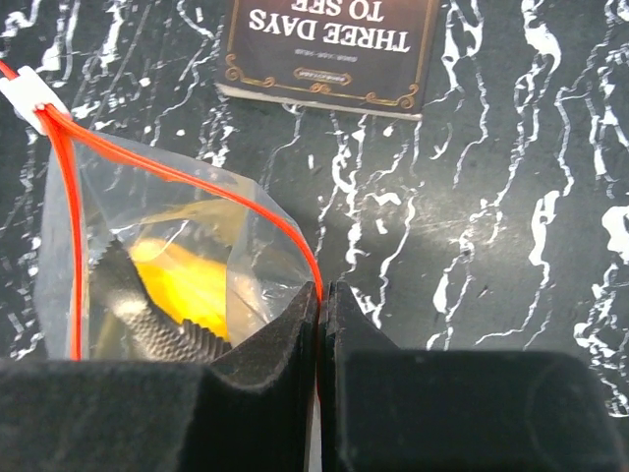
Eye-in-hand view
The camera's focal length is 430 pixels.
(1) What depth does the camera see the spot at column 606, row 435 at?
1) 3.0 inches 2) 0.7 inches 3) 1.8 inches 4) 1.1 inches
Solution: 4
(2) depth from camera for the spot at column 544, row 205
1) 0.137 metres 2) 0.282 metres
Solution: 2
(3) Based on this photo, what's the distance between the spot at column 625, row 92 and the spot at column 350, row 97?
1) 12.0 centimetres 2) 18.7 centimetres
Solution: 2
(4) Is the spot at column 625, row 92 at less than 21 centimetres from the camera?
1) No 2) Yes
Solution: 1
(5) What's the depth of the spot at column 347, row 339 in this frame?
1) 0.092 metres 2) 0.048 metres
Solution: 1
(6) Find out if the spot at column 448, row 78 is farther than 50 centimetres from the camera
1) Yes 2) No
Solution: 2
